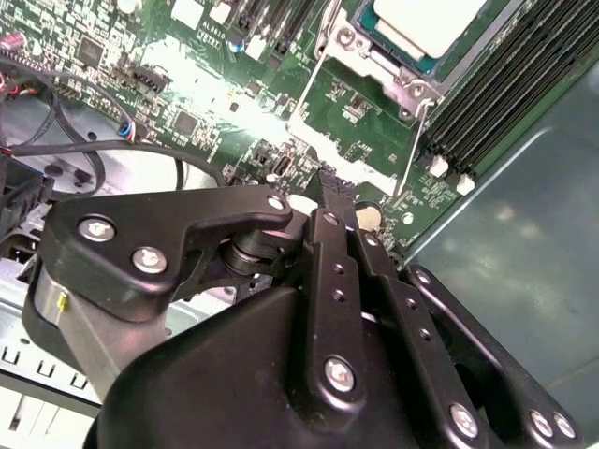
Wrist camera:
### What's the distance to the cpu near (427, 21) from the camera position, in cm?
17.3 cm

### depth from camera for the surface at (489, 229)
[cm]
23.2 cm

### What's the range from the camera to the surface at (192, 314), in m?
0.178 m

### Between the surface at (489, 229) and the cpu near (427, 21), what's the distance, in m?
0.130 m

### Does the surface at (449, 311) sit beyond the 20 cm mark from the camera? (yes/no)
no

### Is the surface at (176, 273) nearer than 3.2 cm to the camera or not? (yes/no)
no

